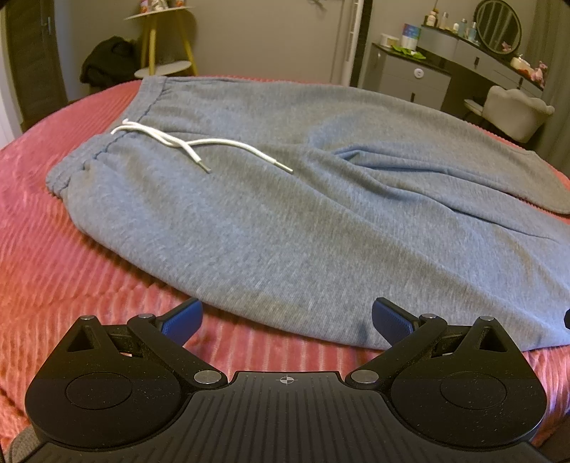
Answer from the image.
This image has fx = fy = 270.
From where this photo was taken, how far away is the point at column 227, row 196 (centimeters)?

22.2

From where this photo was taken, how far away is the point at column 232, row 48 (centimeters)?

148.0

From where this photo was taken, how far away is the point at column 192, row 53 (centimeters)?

149.2

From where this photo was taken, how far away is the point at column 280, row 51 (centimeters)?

149.8

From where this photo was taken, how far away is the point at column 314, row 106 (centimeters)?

37.8

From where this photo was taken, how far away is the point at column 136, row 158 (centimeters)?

24.5

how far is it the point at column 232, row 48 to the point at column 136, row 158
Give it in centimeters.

174.2

